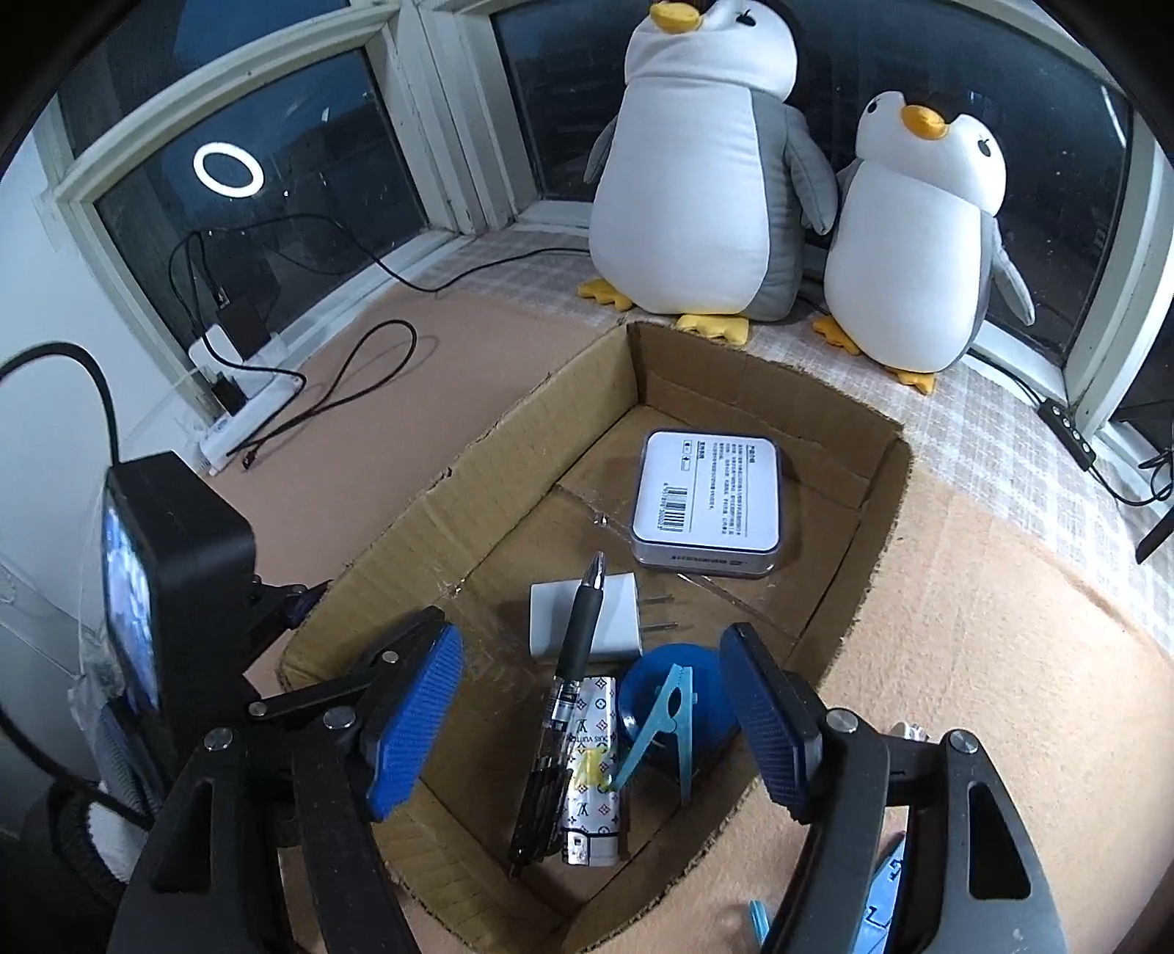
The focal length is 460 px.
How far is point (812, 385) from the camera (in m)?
0.191
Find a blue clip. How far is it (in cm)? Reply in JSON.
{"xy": [658, 720], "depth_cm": 15.6}
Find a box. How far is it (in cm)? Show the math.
Position in the image: (706, 498)
Edge pixels: (636, 498), (778, 508)
Size in pixels = √((778 − 636)² + (508 − 498)²) = 142 px
Physical size ≈ 6.7 cm
Distance from the camera = focal length × physical size / size in pixels = 460 × 6.7 / 142 = 21.7 cm
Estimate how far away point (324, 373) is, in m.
0.396
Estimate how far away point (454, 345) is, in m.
0.367
